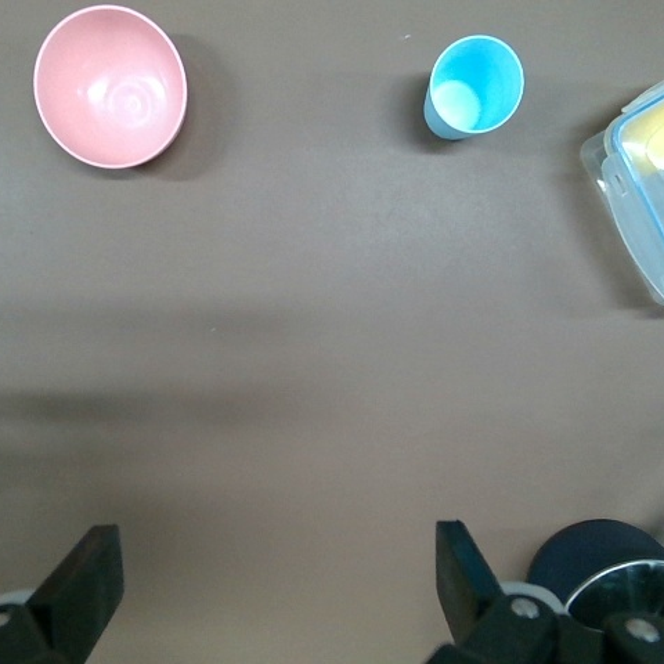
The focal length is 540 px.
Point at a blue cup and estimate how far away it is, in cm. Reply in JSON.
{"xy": [476, 82], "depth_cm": 49.7}
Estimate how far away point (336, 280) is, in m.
0.54
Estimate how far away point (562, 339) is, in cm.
55.1
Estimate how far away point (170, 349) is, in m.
0.56
